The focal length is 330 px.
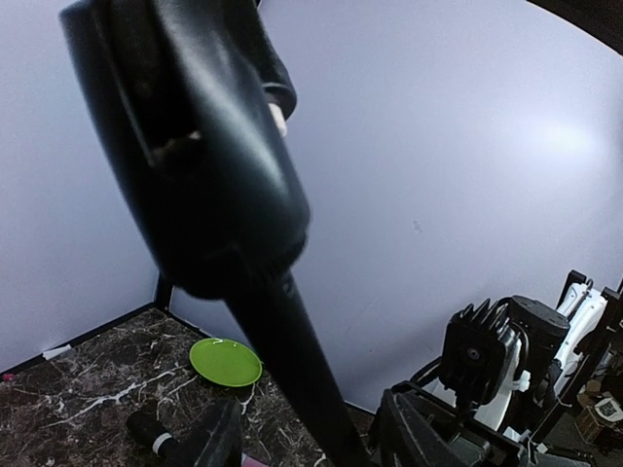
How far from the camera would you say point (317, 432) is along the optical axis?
0.231 ft

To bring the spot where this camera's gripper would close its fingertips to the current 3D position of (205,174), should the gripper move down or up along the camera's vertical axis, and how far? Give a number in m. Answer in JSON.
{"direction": "up", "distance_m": 0.061}

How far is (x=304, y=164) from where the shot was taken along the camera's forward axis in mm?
671

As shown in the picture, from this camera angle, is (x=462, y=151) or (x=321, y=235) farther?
(x=321, y=235)

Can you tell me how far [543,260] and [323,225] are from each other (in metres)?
0.46

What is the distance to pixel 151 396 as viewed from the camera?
1.589ft

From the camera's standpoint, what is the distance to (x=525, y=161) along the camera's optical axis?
0.54 m

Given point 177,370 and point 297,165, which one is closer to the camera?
point 177,370

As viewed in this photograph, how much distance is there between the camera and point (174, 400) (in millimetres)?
498

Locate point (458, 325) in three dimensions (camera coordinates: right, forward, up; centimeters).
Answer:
(7.6, 14.8, -4.4)

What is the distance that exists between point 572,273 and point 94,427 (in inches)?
29.01

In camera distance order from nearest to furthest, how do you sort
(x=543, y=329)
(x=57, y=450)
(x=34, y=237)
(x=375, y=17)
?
(x=543, y=329), (x=57, y=450), (x=34, y=237), (x=375, y=17)

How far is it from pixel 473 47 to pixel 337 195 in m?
0.42

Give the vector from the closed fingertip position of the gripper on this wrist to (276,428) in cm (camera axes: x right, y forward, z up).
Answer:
(-4.9, 42.6, -28.6)

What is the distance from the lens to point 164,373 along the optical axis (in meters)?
0.55

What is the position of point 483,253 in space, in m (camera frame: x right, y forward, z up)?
(0.351, 0.588, -0.036)

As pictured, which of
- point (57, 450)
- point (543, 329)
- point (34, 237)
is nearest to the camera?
point (543, 329)

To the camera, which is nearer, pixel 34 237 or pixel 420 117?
pixel 34 237

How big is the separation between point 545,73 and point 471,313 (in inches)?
25.27

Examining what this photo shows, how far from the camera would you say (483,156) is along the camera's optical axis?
0.56m

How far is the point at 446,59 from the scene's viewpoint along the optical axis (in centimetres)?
55.3

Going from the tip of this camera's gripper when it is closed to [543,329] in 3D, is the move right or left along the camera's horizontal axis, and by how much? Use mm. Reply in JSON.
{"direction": "right", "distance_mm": 170}

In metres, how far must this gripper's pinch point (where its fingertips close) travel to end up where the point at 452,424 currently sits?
0.12

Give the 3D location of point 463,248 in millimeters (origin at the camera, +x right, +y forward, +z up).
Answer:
(312, 599, -26)

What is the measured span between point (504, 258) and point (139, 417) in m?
0.69

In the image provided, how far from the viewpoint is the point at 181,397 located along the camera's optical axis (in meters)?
0.51

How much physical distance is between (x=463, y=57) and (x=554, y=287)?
499 mm
